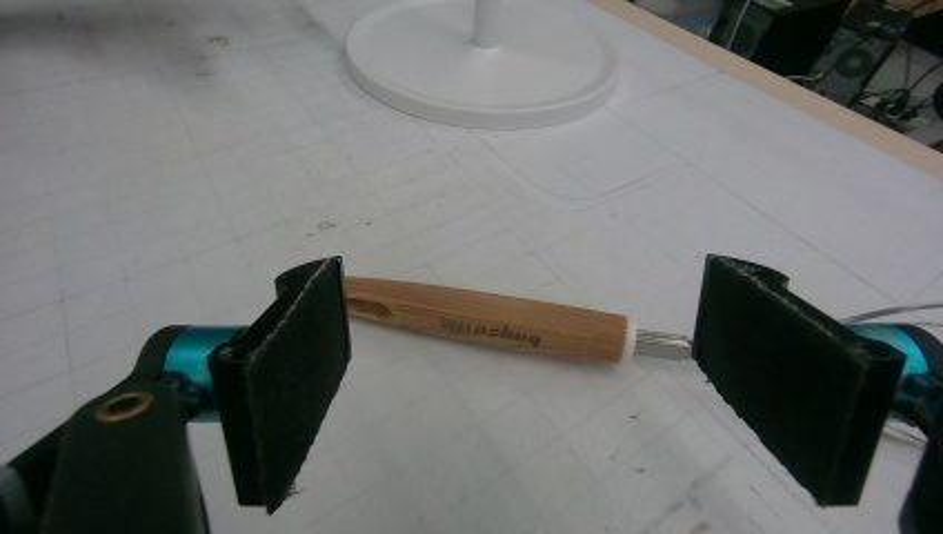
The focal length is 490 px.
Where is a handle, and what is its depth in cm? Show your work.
Location: (483, 319)
Endpoints: (484, 344), (492, 293)
Size in the image = √((492 − 484)² + (344 − 293)²) = 52 px
Real size ≈ 2.0 cm
Depth = focal length × real size ÷ size in the image = 490 × 2.0 ÷ 52 = 18.8 cm
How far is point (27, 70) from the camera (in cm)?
32.4
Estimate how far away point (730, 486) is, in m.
0.158
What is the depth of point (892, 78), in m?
1.585
